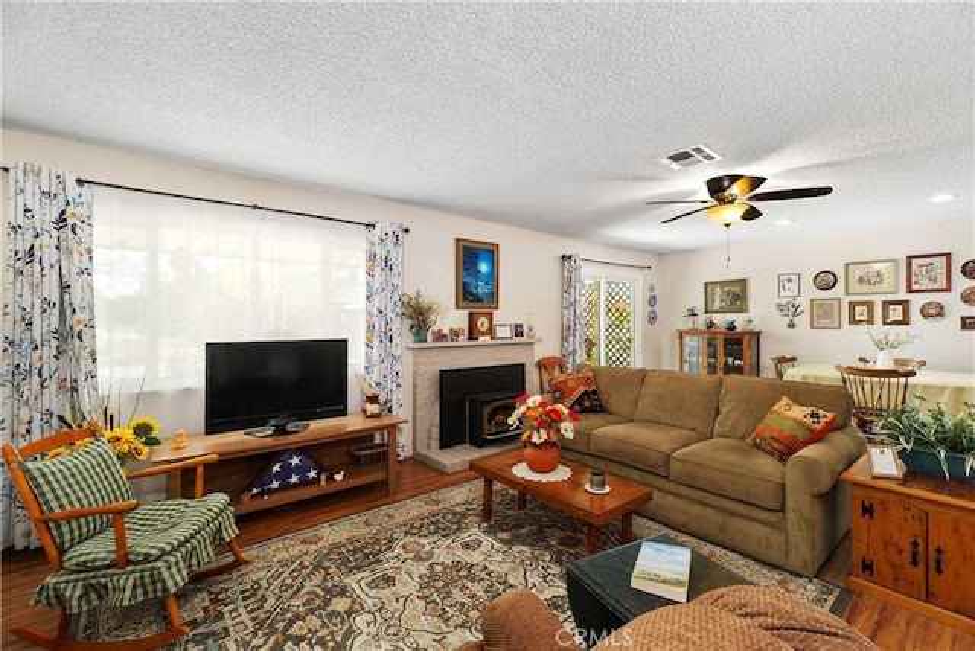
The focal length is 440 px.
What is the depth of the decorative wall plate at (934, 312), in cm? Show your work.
Edge pixels: (918, 310), (946, 310)
Real span ≈ 30.8 cm
Span in pixels = 946 − 918 = 28 px
Depth = focal length × real span / span in pixels = 440 × 30.8 / 28 = 484.0 cm
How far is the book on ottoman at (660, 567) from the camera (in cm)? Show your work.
Edge pixels: (633, 566), (689, 576)
Real span ≈ 19.8 cm
Span in pixels = √((689 − 633)² + (576 − 566)²) = 57 px
Depth = focal length × real span / span in pixels = 440 × 19.8 / 57 = 152.8 cm
